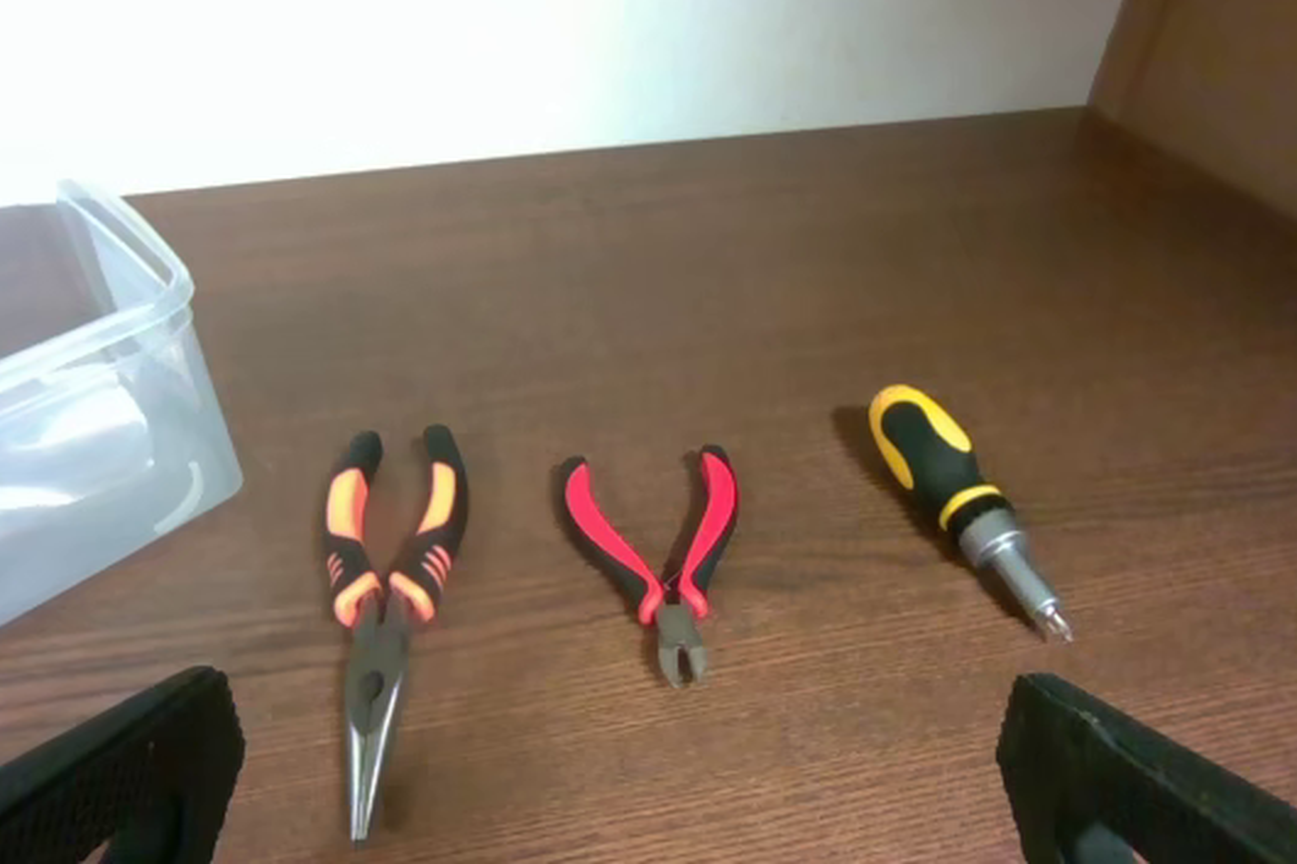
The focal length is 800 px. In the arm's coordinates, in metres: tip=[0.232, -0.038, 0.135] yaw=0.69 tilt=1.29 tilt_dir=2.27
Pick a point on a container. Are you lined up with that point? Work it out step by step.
Container: pixel (40, 449)
Spot straight below the gripper: below the image
Gap right in the image ≈ -0.187 m
Gap up in the image ≈ 0.135 m
Image right, in the arm's axes = (cos(yaw), sin(yaw)) = (cos(0.69), sin(0.69)) = (0.771, 0.637)
Image up, in the arm's axes = (-sin(yaw), cos(yaw)) = (-0.637, 0.771)
Move = gap right * image right + gap up * image up = -0.187 * (0.771, 0.637) + 0.135 * (-0.637, 0.771) = (-0.230, -0.015) m
Target = tip + move = (0.232, -0.038) + (-0.230, -0.015) = (0.002, -0.053) m
Distance to move = sqrt((-0.230)^2 + (-0.015)^2) = 0.230 m
Lined up (within 0.02 m)? 0.230 >= 0.02, so no
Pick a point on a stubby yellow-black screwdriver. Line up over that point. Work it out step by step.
Stubby yellow-black screwdriver: pixel (921, 436)
Spot straight below the gripper: below the image
Gap right in the image ≈ 0.118 m
Gap up in the image ≈ 0.187 m
Image right, in the arm's axes = (cos(yaw), sin(yaw)) = (cos(0.69), sin(0.69)) = (0.771, 0.637)
Image up, in the arm's axes = (-sin(yaw), cos(yaw)) = (-0.637, 0.771)
Move = gap right * image right + gap up * image up = 0.118 * (0.771, 0.637) + 0.187 * (-0.637, 0.771) = (-0.028, 0.219) m
Target = tip + move = (0.232, -0.038) + (-0.028, 0.219) = (0.204, 0.181) m
Distance to move = sqrt((-0.028)^2 + 0.219^2) = 0.221 m
Lined up before the move (within 0.02 m)? 0.221 >= 0.02, so no
